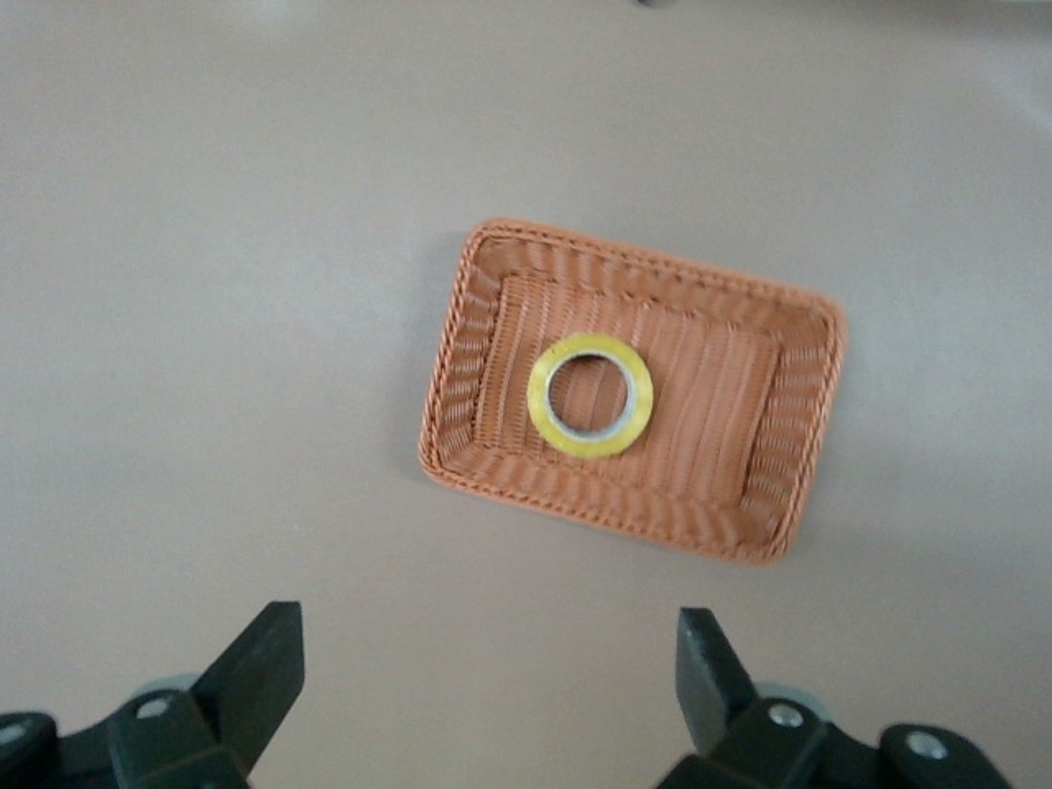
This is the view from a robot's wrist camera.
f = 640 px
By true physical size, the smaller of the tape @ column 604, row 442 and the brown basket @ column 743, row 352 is the tape.
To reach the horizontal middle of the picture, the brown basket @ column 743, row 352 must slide left.
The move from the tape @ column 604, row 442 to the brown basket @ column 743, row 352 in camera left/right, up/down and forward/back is 13.6 cm to the right, 8.5 cm up and 2.0 cm forward.
